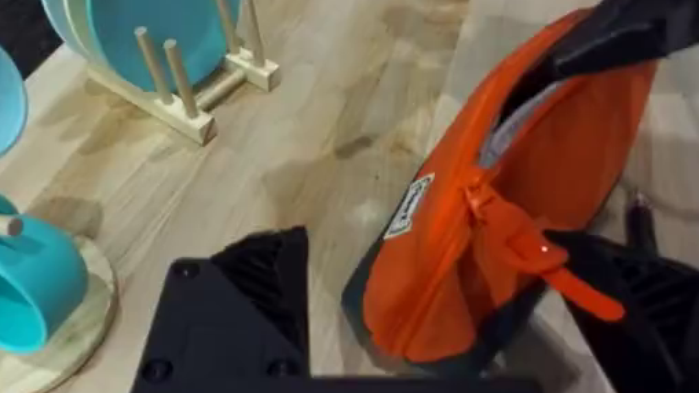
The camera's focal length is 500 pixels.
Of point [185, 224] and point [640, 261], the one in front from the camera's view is point [640, 261].
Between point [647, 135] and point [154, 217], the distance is 32.0 centimeters.
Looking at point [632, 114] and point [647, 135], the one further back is point [647, 135].
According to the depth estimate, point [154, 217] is 30.0 centimeters from the camera.
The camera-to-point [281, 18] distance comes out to 42.7 centimeters.
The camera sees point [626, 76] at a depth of 25.7 centimeters.
